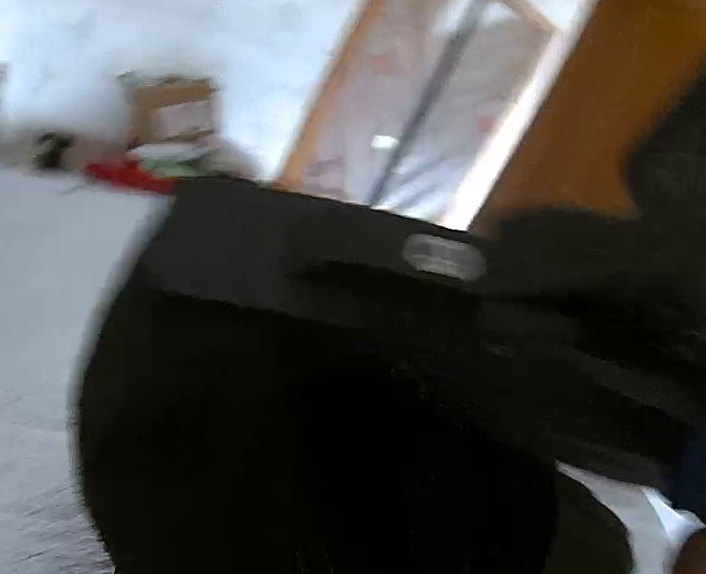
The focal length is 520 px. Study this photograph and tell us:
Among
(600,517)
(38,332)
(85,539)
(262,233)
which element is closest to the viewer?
(262,233)

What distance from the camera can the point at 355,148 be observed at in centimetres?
180.1

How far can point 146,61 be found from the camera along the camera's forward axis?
45.26 inches

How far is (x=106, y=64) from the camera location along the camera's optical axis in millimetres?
1110

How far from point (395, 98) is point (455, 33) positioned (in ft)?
1.141

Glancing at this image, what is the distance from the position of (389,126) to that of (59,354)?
5.608 feet

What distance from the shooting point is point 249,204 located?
0.067 m

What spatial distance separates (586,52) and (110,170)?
146.0 cm

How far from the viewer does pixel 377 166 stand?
6.149 ft

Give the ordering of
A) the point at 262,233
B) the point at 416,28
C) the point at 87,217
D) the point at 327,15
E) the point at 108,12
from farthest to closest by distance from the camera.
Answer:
the point at 416,28, the point at 327,15, the point at 108,12, the point at 87,217, the point at 262,233

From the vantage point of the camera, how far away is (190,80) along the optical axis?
1203mm

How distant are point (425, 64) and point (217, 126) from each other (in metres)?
0.823

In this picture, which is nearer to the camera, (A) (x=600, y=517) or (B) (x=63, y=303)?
(B) (x=63, y=303)

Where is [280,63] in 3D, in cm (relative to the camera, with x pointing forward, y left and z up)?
(128.7, 15.7, 60.2)

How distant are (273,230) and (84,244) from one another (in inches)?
13.10

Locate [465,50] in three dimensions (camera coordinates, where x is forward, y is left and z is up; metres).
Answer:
(1.740, -0.445, 0.875)

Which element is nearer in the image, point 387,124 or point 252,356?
point 252,356

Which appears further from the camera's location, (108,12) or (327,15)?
(327,15)

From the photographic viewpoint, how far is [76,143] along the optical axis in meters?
1.153

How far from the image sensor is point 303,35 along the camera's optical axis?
1.271 m

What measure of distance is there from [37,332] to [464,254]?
0.832 feet

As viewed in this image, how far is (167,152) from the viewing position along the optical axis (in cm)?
107.7

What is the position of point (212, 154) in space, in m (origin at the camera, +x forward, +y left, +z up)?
(1.144, 0.305, 0.314)
